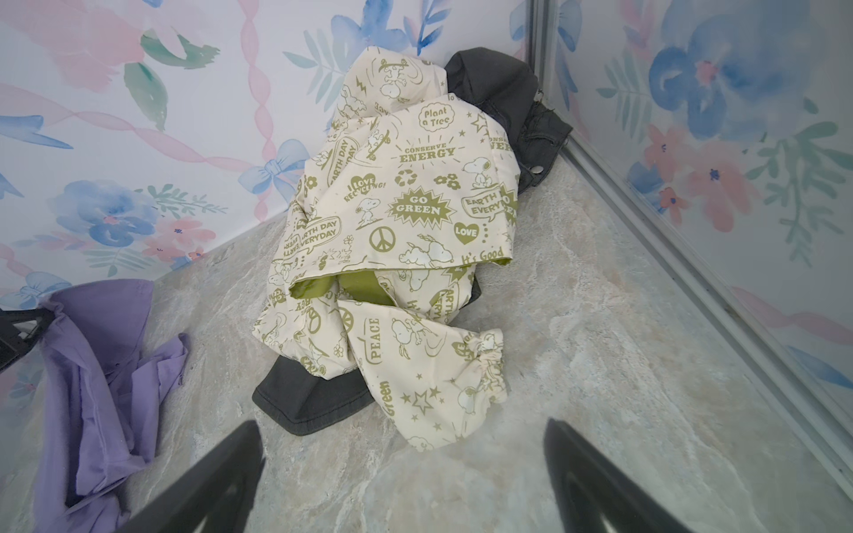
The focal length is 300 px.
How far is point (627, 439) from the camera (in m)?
0.297
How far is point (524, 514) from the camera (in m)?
0.298
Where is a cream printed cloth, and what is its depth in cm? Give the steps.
Position in the image: (404, 204)
Edge pixels: (370, 388), (459, 100)
Apparent span = √((459 − 370)² + (388 − 100)²) = 301 px
True span ≈ 37.4 cm
Distance from the camera = focal length × true span ÷ apparent span = 300 × 37.4 ÷ 301 = 37.3 cm
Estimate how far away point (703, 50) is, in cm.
28.8
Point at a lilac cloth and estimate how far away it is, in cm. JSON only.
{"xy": [90, 454], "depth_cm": 41.9}
